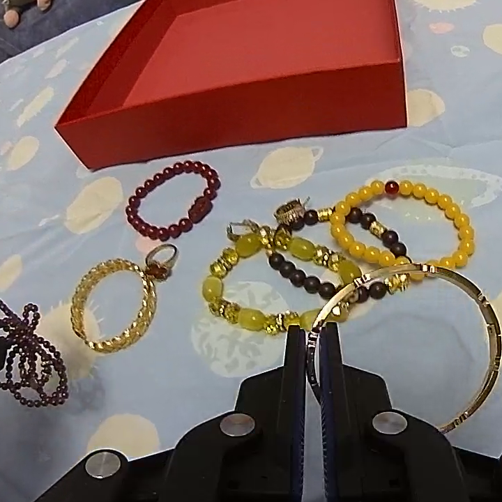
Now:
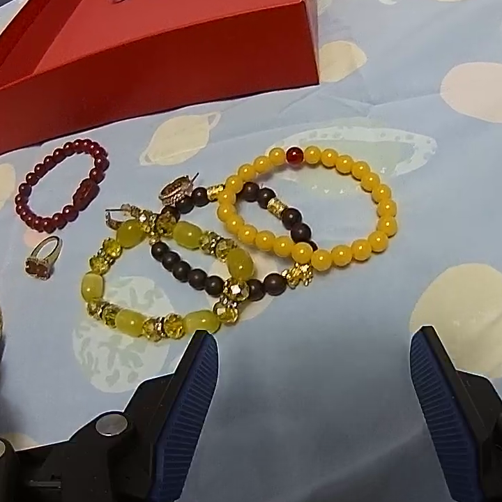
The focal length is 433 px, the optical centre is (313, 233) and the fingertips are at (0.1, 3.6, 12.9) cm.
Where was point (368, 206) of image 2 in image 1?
[451, 231]
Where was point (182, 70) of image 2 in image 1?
[287, 110]
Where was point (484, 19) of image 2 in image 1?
out of view
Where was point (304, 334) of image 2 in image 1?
[397, 331]
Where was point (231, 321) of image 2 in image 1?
[343, 318]
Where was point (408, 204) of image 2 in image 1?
[483, 230]
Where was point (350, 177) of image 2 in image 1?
[436, 207]
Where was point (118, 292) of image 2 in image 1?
[237, 294]
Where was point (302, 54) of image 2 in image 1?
[394, 103]
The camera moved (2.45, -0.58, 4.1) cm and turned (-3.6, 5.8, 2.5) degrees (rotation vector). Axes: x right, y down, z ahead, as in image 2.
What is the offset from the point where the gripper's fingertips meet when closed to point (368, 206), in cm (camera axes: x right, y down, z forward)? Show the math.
Match in image 1: (451, 231)
Lens distortion: too large to triangulate
Depth by eye ≈ 16.9 cm
Right of the camera = (x - centre x) · depth / focal length = (368 - 313) · 16.9 / 433 = 2.1 cm
Down from the camera = (y - centre y) · depth / focal length = (206 - 233) · 16.9 / 433 = -1.1 cm
From the fingertips = (right, down, depth) - fingertips = (2.1, -1.1, 16.9) - (0.1, 3.6, 12.9) = (2.0, -4.7, 4.0) cm
Between the fingers? no
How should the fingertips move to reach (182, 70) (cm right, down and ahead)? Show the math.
Match in image 1: (287, 110)
Lens distortion: too large to triangulate
Depth by eye ≈ 19.4 cm
Right of the camera ≈ -6.4 cm
Down from the camera ≈ -7.9 cm
From the fingertips = (right, down, depth) - fingertips = (-6.4, -7.9, 19.4) - (0.1, 3.6, 12.9) = (-6.5, -11.5, 6.5) cm
Between the fingers? no
